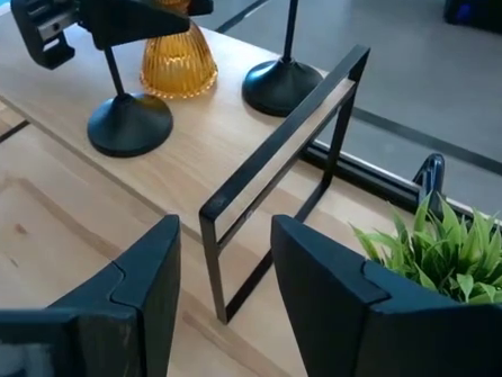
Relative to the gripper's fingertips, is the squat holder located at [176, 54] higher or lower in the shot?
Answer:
In the shot, the squat holder located at [176, 54] appears higher than the gripper's fingertips.
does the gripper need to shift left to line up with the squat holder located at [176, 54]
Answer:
Yes
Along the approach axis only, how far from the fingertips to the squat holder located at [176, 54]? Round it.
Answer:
22 cm or so.
